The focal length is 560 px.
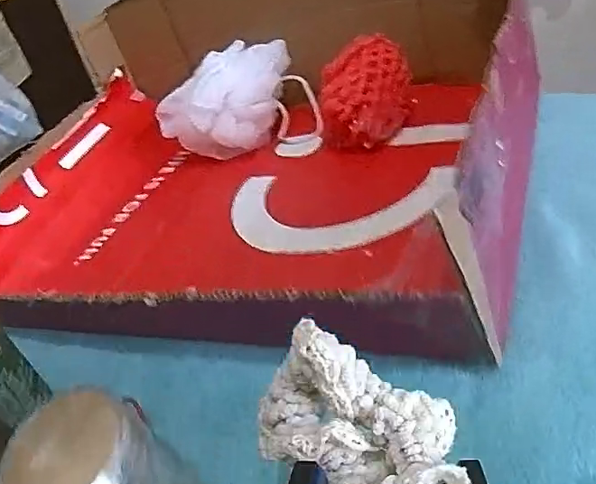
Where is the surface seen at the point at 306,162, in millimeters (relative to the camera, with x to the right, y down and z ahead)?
(5, -50, 352)

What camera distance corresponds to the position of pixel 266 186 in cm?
33.9

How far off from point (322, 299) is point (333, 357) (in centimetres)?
5.6

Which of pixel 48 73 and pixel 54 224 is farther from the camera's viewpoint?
pixel 48 73

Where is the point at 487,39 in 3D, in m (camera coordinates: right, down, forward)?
(0.123, -0.143, 0.349)

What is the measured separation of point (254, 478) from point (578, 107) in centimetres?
29.3

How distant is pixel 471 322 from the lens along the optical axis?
0.164 metres

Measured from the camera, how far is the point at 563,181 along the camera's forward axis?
25.9 centimetres

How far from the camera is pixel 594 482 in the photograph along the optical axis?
0.133 m

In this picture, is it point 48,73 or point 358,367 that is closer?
point 358,367

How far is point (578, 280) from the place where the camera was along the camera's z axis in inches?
7.87

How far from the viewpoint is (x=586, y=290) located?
19.4 centimetres

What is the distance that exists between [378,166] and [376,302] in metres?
0.164

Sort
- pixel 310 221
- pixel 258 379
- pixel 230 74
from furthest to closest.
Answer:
1. pixel 230 74
2. pixel 310 221
3. pixel 258 379

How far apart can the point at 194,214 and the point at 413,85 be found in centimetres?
18.3

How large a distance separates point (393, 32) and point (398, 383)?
0.276 metres

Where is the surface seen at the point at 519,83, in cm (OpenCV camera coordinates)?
(10.4, -8.1, 25.0)

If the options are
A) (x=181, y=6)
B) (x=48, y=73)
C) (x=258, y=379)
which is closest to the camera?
(x=258, y=379)

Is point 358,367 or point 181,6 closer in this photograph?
point 358,367

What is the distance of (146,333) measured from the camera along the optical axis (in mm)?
259

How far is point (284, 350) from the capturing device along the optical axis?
0.226 m

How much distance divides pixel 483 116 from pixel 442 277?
0.059 m

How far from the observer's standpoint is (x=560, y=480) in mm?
138
